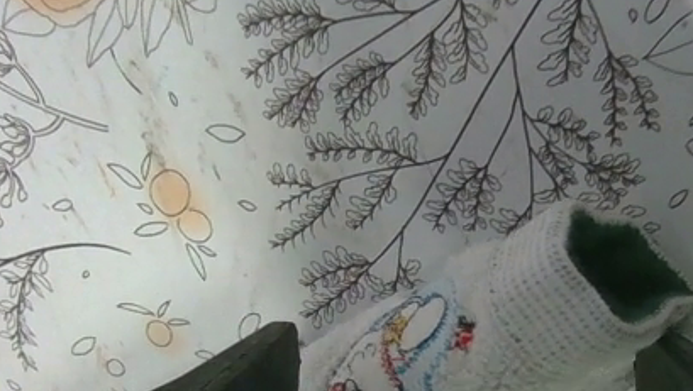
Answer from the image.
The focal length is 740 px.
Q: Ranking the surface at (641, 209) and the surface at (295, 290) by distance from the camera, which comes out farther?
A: I'd go with the surface at (295, 290).
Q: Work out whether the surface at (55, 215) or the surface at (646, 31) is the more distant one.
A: Farther: the surface at (55, 215)
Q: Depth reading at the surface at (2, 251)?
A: Around 8.8 inches.
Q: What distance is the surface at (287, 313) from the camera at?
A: The depth is 7.4 inches.
